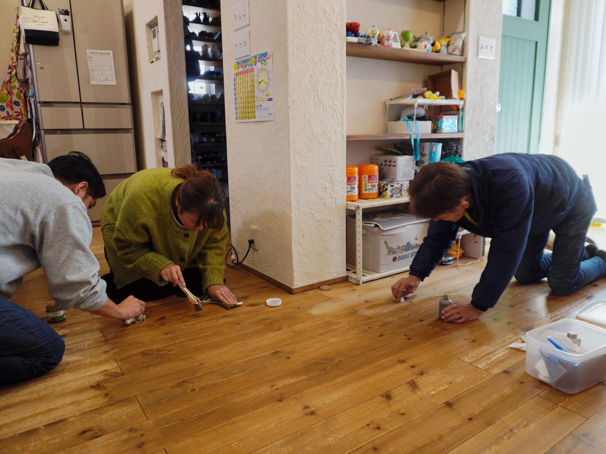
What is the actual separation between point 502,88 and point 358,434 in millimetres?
3462

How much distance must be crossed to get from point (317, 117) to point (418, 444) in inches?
63.6

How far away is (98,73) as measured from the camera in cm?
401

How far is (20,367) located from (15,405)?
4.7 inches

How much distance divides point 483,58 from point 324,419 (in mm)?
2636

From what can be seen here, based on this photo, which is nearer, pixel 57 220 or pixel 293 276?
pixel 57 220

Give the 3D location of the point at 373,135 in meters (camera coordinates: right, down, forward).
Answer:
(0.41, -0.53, 2.57)

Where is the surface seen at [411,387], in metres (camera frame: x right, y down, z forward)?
(0.35, 0.52, 1.45)

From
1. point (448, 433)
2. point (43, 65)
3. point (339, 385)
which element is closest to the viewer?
point (448, 433)

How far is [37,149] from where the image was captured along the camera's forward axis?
4051mm

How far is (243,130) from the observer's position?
259cm

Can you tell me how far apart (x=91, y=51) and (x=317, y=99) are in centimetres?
271

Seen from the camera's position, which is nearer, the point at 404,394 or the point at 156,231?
the point at 404,394

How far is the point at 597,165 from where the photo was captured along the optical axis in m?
3.87

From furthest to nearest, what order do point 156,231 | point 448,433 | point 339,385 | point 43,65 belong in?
point 43,65 > point 156,231 > point 339,385 > point 448,433

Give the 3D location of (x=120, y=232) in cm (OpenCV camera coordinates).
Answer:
(-82, 3, 205)

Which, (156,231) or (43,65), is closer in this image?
(156,231)

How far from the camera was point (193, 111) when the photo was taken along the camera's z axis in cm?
391

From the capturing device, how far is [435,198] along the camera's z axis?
164 cm

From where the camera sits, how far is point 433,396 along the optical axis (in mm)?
1390

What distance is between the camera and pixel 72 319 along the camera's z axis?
81.5 inches

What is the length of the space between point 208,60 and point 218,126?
1.94 feet

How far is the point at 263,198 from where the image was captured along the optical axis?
2.50 metres
